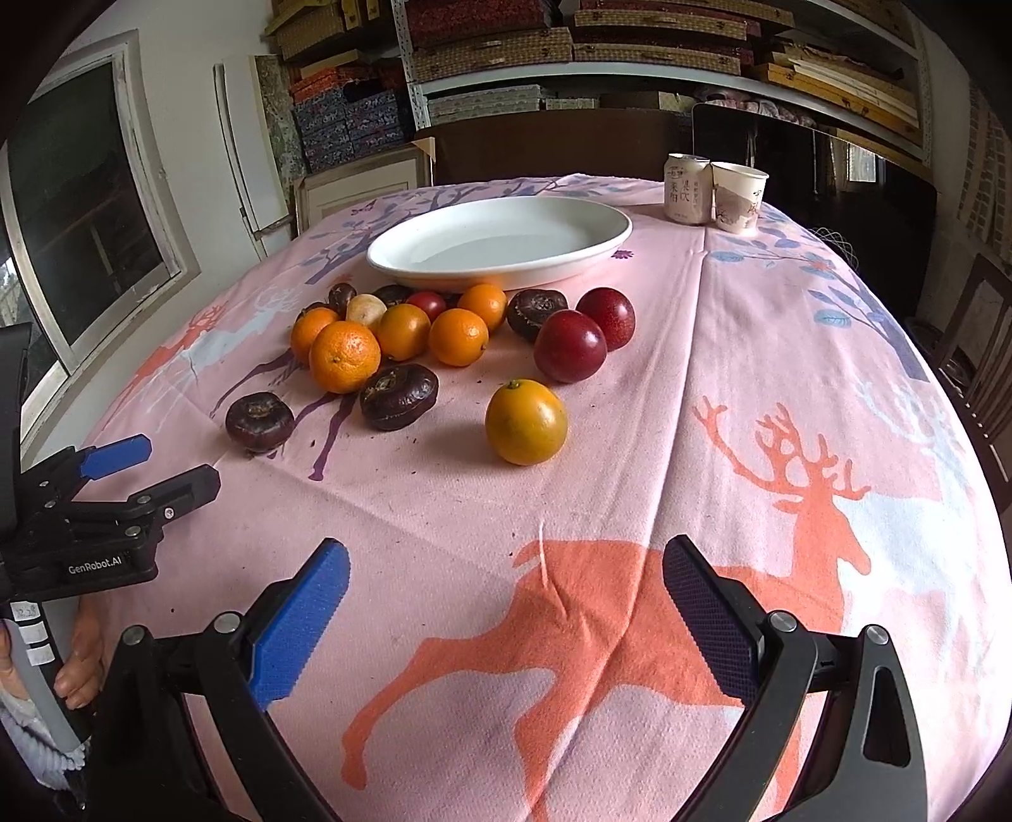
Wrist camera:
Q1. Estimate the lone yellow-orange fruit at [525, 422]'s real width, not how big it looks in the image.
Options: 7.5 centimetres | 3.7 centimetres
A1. 3.7 centimetres

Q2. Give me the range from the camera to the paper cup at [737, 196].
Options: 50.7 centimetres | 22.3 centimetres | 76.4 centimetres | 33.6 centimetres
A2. 33.6 centimetres

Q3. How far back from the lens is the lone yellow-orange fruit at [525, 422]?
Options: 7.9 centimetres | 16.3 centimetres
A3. 16.3 centimetres

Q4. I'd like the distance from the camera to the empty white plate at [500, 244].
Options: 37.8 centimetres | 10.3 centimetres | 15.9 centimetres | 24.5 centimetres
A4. 37.8 centimetres

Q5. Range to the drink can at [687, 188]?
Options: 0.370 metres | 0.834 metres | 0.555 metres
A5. 0.370 metres

